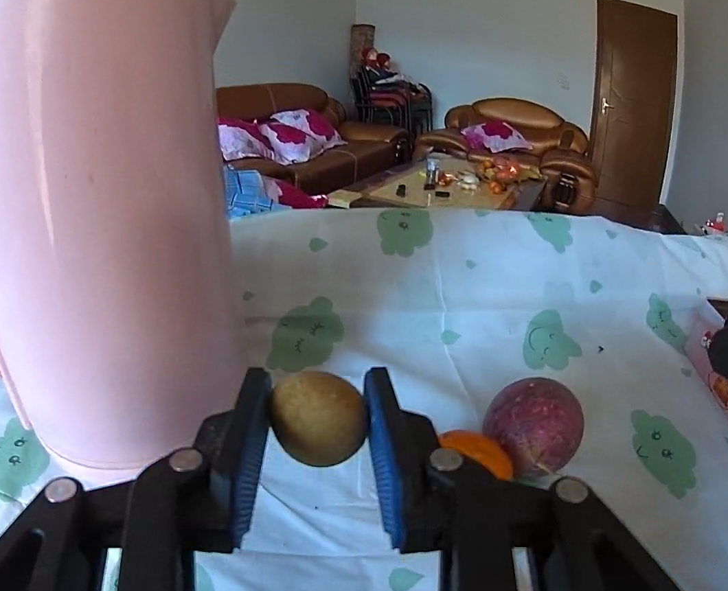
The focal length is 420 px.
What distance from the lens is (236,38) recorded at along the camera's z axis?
2632mm

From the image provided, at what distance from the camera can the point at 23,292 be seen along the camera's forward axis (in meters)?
0.117

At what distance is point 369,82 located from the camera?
12.369 feet

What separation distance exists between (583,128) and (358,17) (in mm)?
2697

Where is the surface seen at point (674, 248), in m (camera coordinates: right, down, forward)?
(0.329, -0.044, 0.350)

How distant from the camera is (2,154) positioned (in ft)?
0.305

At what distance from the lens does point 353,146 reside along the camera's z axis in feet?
9.816

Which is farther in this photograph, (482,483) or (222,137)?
(222,137)

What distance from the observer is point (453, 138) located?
128.77 inches

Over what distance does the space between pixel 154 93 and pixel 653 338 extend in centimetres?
38.6

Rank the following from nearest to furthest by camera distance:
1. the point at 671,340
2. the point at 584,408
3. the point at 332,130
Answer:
the point at 584,408, the point at 671,340, the point at 332,130

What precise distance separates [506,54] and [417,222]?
166.65 inches

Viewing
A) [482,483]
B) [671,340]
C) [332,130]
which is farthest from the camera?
[332,130]

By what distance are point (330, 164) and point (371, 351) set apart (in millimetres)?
2372

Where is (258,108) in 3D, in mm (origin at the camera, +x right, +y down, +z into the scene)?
(-718, -1316, 2672)

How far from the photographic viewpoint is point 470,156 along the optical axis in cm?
303.7

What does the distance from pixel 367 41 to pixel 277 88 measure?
5.831ft

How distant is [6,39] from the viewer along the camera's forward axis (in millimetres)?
75

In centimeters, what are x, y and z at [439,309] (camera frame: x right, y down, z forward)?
(5.5, 1.1, 29.9)

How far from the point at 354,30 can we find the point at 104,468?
4.871 metres

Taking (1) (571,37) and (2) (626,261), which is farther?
(1) (571,37)

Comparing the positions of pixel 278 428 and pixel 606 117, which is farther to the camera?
pixel 606 117

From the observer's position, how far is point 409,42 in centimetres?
387.3
